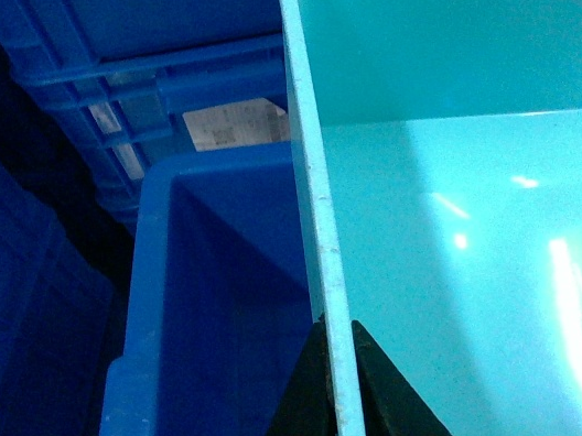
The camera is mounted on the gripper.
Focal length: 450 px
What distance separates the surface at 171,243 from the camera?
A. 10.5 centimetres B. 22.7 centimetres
B

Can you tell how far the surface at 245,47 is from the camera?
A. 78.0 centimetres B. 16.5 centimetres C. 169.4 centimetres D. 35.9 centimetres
D

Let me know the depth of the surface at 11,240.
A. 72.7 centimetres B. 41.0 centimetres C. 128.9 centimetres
B

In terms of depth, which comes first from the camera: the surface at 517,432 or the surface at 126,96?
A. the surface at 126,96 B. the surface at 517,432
B

